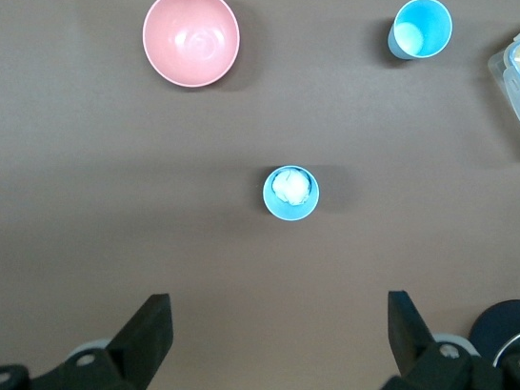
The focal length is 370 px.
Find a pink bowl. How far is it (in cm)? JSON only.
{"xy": [191, 30], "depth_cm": 54.1}
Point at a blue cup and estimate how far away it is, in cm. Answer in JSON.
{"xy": [422, 28], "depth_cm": 53.8}
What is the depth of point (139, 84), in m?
0.564
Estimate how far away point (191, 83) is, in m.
0.528
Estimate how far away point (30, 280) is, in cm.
60.1
